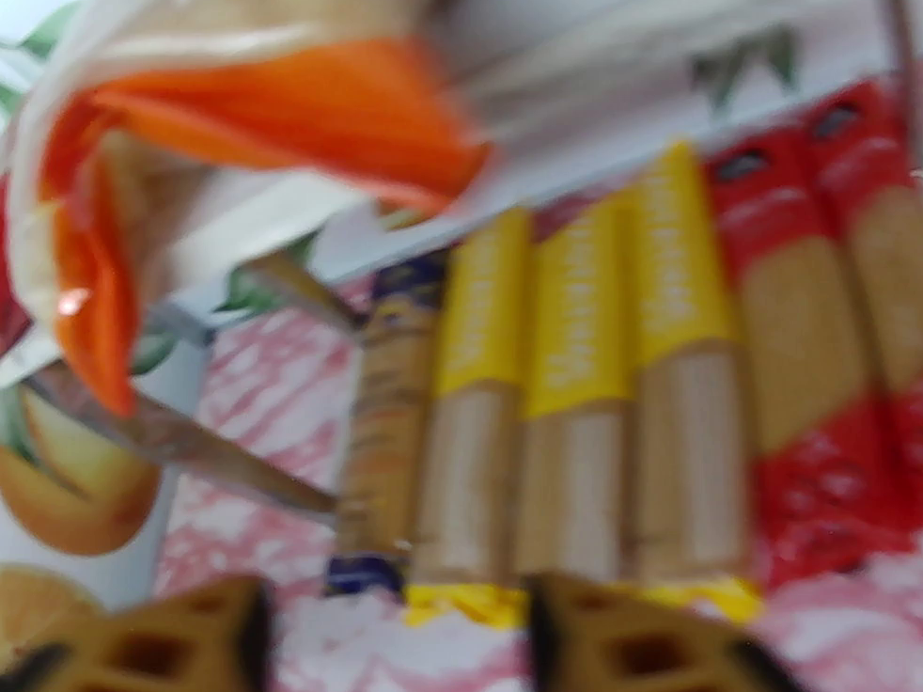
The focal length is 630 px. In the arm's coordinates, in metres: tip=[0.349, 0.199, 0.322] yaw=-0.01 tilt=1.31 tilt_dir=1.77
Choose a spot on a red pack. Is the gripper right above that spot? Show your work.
Red pack: pixel (822, 466)
Spot straight below the gripper: (736, 681)
Error right in the image ≈ 0.078 m
Error up in the image ≈ 0.075 m
Image right, in the arm's axes = (cos(yaw), sin(yaw)) = (cos(-0.01), sin(-0.01)) = (1.000, -0.010)
Image up, in the arm's axes = (-sin(yaw), cos(yaw)) = (0.010, 1.000)
Move = error right * image right + error up * image up = 0.078 * (1.000, -0.010) + 0.075 * (0.010, 1.000) = (0.079, 0.074) m
New position = tip + move = (0.349, 0.199) + (0.079, 0.074) = (0.428, 0.273) m
Distance to move = sqrt(0.079^2 + 0.074^2) = 0.108 m
Lined up (within 0.02 m)? 0.108 >= 0.02, so no
